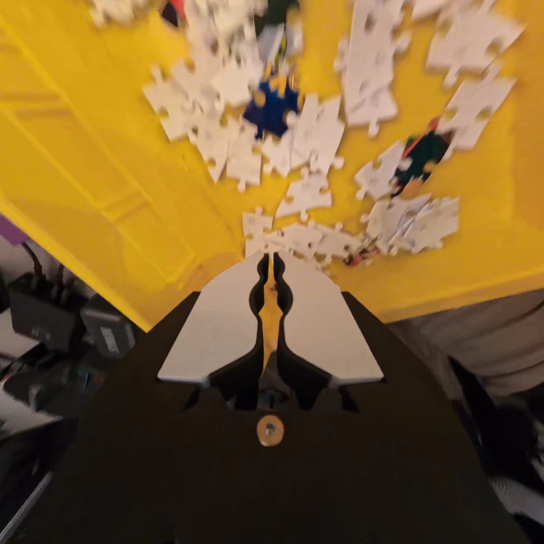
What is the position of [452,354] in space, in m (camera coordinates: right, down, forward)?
(0.252, 0.114, 0.318)

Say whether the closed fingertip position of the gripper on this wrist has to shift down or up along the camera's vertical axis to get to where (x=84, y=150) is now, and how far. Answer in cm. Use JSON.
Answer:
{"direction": "up", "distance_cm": 4.4}

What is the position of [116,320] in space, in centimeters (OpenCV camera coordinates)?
(-13.9, 4.3, 20.4)

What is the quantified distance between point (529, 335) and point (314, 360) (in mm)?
302

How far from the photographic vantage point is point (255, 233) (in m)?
0.180

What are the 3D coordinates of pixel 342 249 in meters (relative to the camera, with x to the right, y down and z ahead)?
(0.055, -0.017, 0.178)

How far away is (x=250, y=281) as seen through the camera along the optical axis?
0.329 feet

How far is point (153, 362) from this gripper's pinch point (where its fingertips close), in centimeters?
9.1

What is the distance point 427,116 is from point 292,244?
110mm

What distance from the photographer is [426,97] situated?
0.401ft

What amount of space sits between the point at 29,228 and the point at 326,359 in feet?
0.365

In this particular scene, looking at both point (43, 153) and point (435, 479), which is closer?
point (435, 479)

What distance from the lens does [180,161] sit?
155 mm

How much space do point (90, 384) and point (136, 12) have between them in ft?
1.251

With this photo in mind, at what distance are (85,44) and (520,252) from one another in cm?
26.5

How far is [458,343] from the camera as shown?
0.945ft

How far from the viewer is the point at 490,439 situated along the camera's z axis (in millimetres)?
353

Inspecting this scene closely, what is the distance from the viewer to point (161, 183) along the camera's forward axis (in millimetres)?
136

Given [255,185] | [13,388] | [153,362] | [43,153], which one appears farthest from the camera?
[13,388]

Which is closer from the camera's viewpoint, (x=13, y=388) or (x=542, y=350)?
(x=542, y=350)

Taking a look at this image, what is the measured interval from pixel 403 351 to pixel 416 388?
1.2 centimetres

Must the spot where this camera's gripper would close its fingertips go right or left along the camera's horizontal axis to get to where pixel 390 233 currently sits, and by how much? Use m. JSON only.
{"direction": "right", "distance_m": 0.086}

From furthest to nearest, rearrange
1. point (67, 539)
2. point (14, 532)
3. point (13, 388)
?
point (14, 532) > point (13, 388) > point (67, 539)

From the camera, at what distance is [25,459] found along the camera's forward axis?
1020mm

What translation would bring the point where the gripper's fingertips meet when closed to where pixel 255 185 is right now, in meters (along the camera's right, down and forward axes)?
(-0.012, -0.050, 0.018)

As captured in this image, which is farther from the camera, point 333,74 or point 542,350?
point 542,350

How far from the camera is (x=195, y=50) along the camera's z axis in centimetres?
11.9
